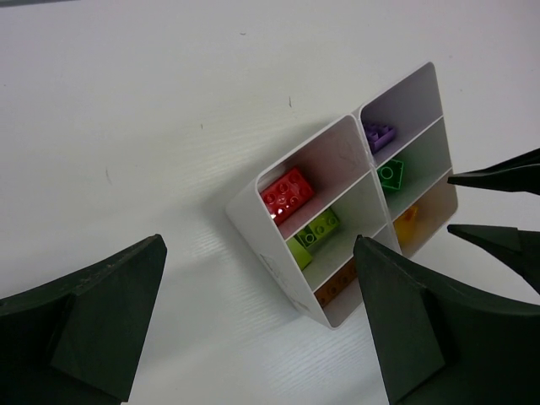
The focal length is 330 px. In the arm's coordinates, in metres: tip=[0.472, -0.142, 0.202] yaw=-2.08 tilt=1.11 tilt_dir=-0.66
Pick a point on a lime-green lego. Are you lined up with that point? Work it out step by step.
Lime-green lego: at (302, 253)
Going straight down, the gripper lands at: (209, 260)
Offset right in the image ≈ 0.084 m
Offset up in the image ≈ 0.007 m
Image right, in the arm's axes = (cos(yaw), sin(yaw)) = (cos(-2.08), sin(-2.08)) = (-0.487, -0.873)
Image up, in the arm's axes = (-sin(yaw), cos(yaw)) = (0.873, -0.487)
Move = offset right * image right + offset up * image up = 0.084 * (-0.487, -0.873) + 0.007 * (0.873, -0.487) = (-0.035, -0.077) m
New position = tip + move = (0.472, -0.142) + (-0.035, -0.077) = (0.437, -0.219) m
Length of the move = sqrt((-0.035)^2 + (-0.077)^2) = 0.085 m
Lined up (within 0.02 m)? 0.085 >= 0.02, so no
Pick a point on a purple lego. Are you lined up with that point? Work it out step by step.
Purple lego: at (380, 135)
Going straight down, the gripper lands at: (209, 260)
Offset right in the image ≈ 0.163 m
Offset up in the image ≈ 0.127 m
Image right, in the arm's axes = (cos(yaw), sin(yaw)) = (cos(-2.08), sin(-2.08)) = (-0.487, -0.873)
Image up, in the arm's axes = (-sin(yaw), cos(yaw)) = (0.873, -0.487)
Move = offset right * image right + offset up * image up = 0.163 * (-0.487, -0.873) + 0.127 * (0.873, -0.487) = (0.031, -0.204) m
New position = tip + move = (0.472, -0.142) + (0.031, -0.204) = (0.503, -0.346) m
Length of the move = sqrt(0.031^2 + (-0.204)^2) = 0.206 m
Lined up (within 0.02 m)? 0.206 >= 0.02, so no
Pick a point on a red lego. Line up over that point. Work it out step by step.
Red lego: at (289, 191)
Going straight down, the gripper lands at: (209, 260)
Offset right in the image ≈ 0.068 m
Offset up in the image ≈ 0.063 m
Image right, in the arm's axes = (cos(yaw), sin(yaw)) = (cos(-2.08), sin(-2.08)) = (-0.487, -0.873)
Image up, in the arm's axes = (-sin(yaw), cos(yaw)) = (0.873, -0.487)
Move = offset right * image right + offset up * image up = 0.068 * (-0.487, -0.873) + 0.063 * (0.873, -0.487) = (0.022, -0.090) m
New position = tip + move = (0.472, -0.142) + (0.022, -0.090) = (0.494, -0.232) m
Length of the move = sqrt(0.022^2 + (-0.090)^2) = 0.093 m
Lined up before the move (within 0.02 m)? 0.093 >= 0.02, so no
